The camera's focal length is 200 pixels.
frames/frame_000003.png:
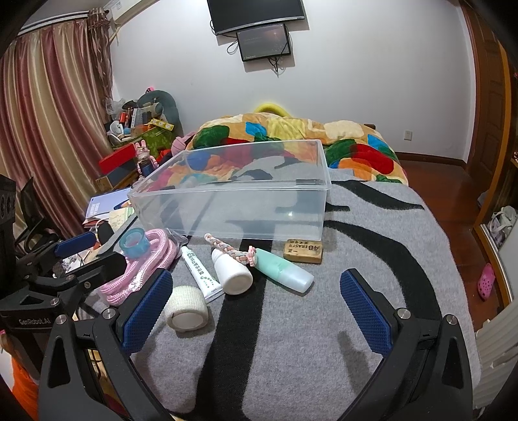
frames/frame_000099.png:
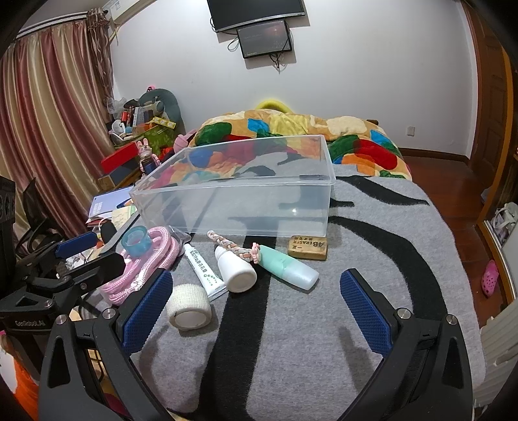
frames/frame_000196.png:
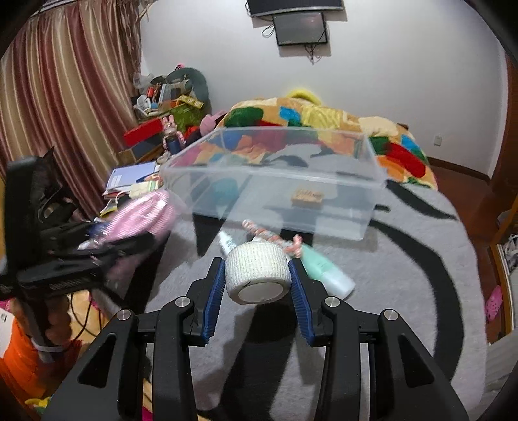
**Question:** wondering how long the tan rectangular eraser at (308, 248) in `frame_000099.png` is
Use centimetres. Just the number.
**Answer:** 4.0

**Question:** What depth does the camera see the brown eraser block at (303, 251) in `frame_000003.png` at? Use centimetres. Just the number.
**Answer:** 19.8

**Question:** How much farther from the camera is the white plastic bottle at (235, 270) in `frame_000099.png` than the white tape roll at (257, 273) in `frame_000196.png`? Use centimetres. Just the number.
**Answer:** 6.9

